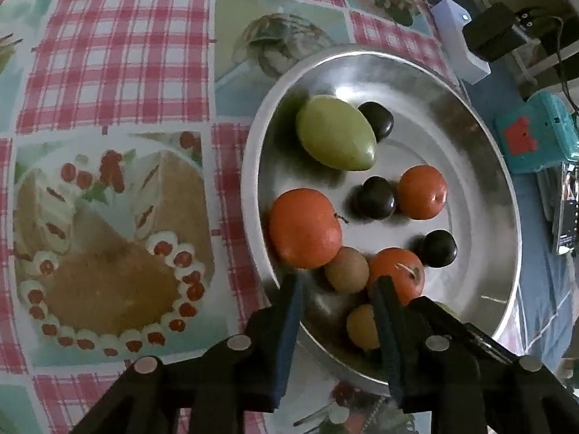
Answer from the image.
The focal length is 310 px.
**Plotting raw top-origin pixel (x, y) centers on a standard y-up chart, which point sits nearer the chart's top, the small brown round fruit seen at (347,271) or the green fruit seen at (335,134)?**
the small brown round fruit

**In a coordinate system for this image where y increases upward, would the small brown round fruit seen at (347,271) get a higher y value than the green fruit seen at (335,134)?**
no

